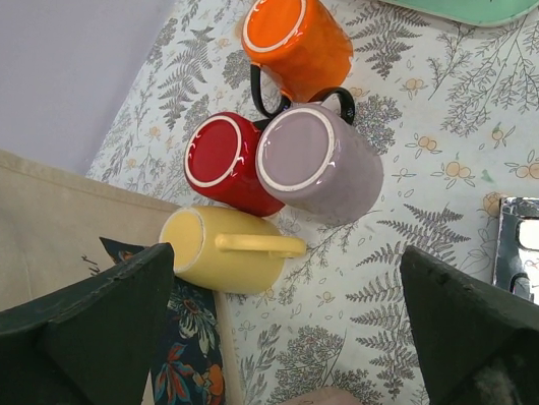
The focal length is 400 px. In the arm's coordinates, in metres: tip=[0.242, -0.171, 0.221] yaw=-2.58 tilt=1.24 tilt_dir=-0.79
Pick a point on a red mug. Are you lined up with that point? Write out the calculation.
Red mug: at (221, 151)
Going straight down, the gripper lands at: (422, 296)
Gap right in the picture ≈ -0.146 m
Gap up in the picture ≈ 0.126 m
Picture right, in the arm's axes = (cos(yaw), sin(yaw)) = (cos(-2.58), sin(-2.58)) = (-0.846, -0.533)
Picture up, in the arm's axes = (-sin(yaw), cos(yaw)) = (0.533, -0.846)
Move = gap right × picture right + gap up × picture up = -0.146 × (-0.846, -0.533) + 0.126 × (0.533, -0.846) = (0.191, -0.029) m
Target = tip + move = (0.242, -0.171) + (0.191, -0.029) = (0.433, -0.200) m
Length of the move = √(0.191² + (-0.029)²) = 0.193 m
Lined up (within 0.02 m)? 0.193 ≥ 0.02, so no
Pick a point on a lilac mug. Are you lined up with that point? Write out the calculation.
Lilac mug: at (318, 166)
Going straight down, the gripper lands at: (422, 296)
Gap right in the picture ≈ -0.048 m
Gap up in the picture ≈ 0.092 m
Picture right, in the arm's axes = (cos(yaw), sin(yaw)) = (cos(-2.58), sin(-2.58)) = (-0.846, -0.533)
Picture up, in the arm's axes = (-sin(yaw), cos(yaw)) = (0.533, -0.846)
Move = gap right × picture right + gap up × picture up = -0.048 × (-0.846, -0.533) + 0.092 × (0.533, -0.846) = (0.090, -0.052) m
Target = tip + move = (0.242, -0.171) + (0.090, -0.052) = (0.332, -0.223) m
Length of the move = √(0.090² + (-0.052)²) = 0.104 m
Lined up (within 0.02 m)? 0.104 ≥ 0.02, so no
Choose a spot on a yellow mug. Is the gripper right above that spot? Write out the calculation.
Yellow mug: at (230, 250)
Going straight down, the gripper lands at: (422, 296)
Gap right in the picture ≈ -0.136 m
Gap up in the picture ≈ 0.036 m
Picture right, in the arm's axes = (cos(yaw), sin(yaw)) = (cos(-2.58), sin(-2.58)) = (-0.846, -0.533)
Picture up, in the arm's axes = (-sin(yaw), cos(yaw)) = (0.533, -0.846)
Move = gap right × picture right + gap up × picture up = -0.136 × (-0.846, -0.533) + 0.036 × (0.533, -0.846) = (0.134, 0.042) m
Target = tip + move = (0.242, -0.171) + (0.134, 0.042) = (0.376, -0.129) m
Length of the move = √(0.134² + 0.042²) = 0.140 m
Lined up (within 0.02 m)? 0.140 ≥ 0.02, so no
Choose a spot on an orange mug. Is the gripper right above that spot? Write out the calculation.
Orange mug: at (293, 41)
Going straight down, the gripper lands at: (422, 296)
Gap right in the picture ≈ -0.072 m
Gap up in the picture ≈ 0.216 m
Picture right, in the arm's axes = (cos(yaw), sin(yaw)) = (cos(-2.58), sin(-2.58)) = (-0.846, -0.533)
Picture up, in the arm's axes = (-sin(yaw), cos(yaw)) = (0.533, -0.846)
Move = gap right × picture right + gap up × picture up = -0.072 × (-0.846, -0.533) + 0.216 × (0.533, -0.846) = (0.176, -0.144) m
Target = tip + move = (0.242, -0.171) + (0.176, -0.144) = (0.418, -0.315) m
Length of the move = √(0.176² + (-0.144)²) = 0.227 m
Lined up (within 0.02 m)? 0.227 ≥ 0.02, so no
